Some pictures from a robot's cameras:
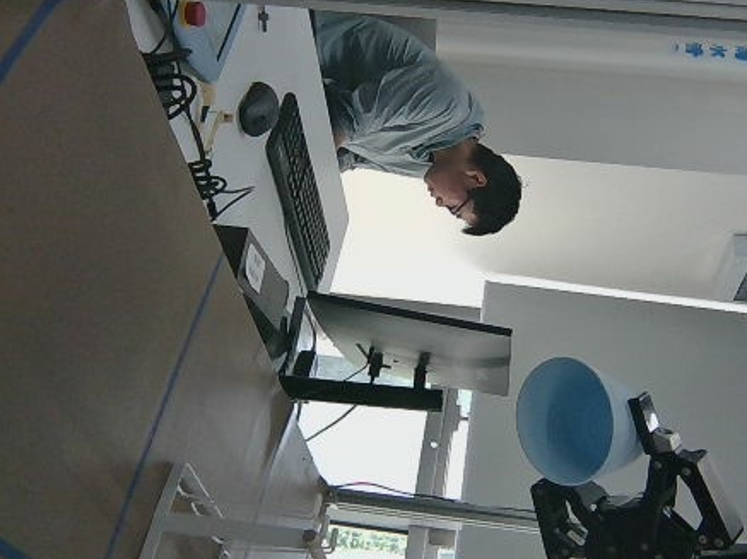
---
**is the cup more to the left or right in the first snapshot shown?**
right

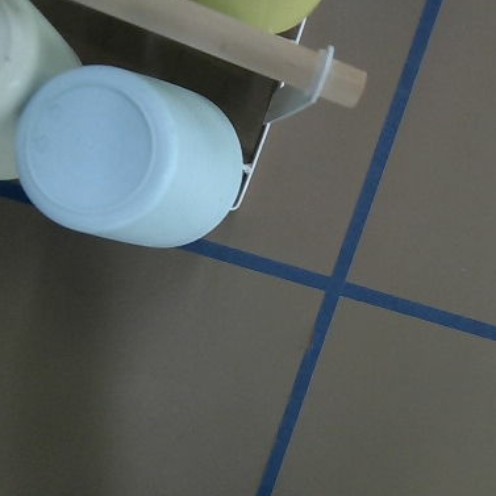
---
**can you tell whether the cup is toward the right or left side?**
left

